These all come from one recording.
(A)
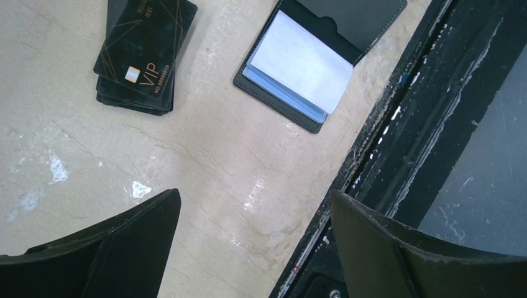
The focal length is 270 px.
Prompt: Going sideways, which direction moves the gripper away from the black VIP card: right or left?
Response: right

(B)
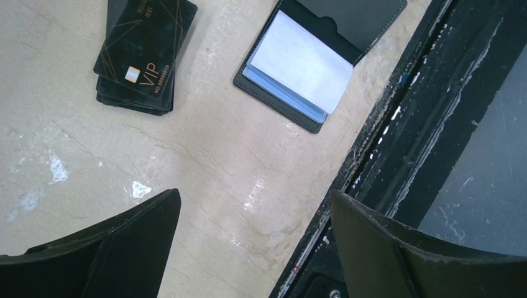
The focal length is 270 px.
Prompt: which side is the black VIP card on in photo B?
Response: left

